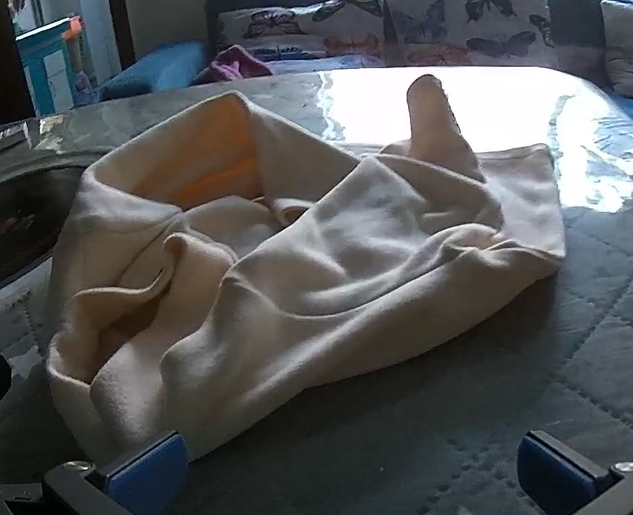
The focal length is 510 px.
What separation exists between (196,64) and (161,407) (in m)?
1.72

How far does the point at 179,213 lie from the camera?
0.26 metres

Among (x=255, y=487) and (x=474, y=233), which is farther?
(x=474, y=233)

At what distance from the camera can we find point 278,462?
0.18 meters

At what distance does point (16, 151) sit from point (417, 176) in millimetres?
531

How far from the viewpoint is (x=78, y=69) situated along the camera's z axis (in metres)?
3.35

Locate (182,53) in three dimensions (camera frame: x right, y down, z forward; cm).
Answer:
(-46.6, -71.1, 163.3)

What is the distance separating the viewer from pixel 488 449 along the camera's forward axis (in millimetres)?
175

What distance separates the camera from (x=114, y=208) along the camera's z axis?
9.30 inches

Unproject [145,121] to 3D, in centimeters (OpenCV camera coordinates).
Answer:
(-19.9, -16.1, 56.0)

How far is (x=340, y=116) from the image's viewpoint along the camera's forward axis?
48.9cm

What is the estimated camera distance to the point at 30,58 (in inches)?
103.20

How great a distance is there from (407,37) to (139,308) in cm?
177.5

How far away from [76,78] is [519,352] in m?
3.92

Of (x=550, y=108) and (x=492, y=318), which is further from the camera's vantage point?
(x=550, y=108)

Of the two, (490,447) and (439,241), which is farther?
(439,241)

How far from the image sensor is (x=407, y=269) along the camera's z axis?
0.23 meters

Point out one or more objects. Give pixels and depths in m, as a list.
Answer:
- garment [297,276]: 0.226 m
